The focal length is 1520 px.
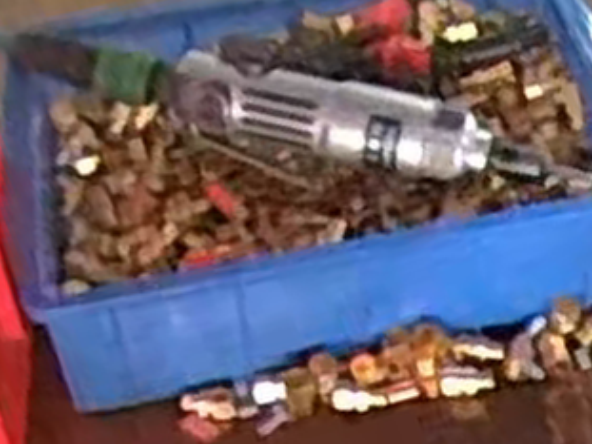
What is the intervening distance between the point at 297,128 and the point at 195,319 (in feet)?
0.350

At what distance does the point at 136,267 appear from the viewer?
726mm

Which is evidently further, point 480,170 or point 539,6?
point 539,6

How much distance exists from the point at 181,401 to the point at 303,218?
104 millimetres

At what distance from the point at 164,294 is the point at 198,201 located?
0.093 m

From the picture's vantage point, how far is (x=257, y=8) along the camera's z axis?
792 mm

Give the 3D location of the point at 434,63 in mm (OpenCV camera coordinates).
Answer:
(69, -79, 758)

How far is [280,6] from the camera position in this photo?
0.793 m

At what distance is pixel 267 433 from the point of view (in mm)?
701

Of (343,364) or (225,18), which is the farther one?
(225,18)

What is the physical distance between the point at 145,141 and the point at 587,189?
219 mm

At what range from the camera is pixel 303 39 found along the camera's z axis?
79.2 centimetres

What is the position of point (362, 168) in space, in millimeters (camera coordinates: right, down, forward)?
(32, -25, 724)

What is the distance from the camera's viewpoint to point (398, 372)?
2.317 feet

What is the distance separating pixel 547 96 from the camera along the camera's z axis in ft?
2.479

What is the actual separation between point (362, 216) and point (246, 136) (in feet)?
0.220

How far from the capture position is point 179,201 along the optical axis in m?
0.745

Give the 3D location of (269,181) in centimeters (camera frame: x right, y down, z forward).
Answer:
(-1.3, -1.9, 74.1)

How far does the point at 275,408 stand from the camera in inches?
27.75

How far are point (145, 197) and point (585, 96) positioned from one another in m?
0.221
